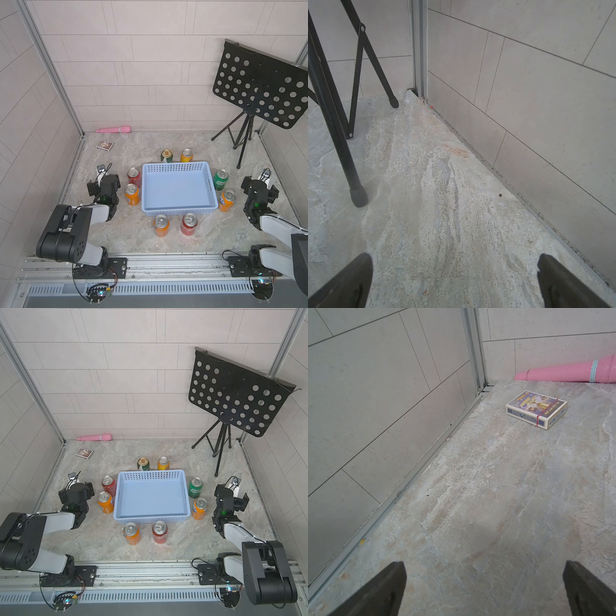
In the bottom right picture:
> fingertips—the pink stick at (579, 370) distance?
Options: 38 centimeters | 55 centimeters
38 centimeters
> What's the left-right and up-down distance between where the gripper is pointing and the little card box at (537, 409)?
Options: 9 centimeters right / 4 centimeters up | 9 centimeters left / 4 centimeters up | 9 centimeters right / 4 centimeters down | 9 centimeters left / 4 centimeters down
9 centimeters right / 4 centimeters up
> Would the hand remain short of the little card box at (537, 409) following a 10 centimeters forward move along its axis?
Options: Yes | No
Yes
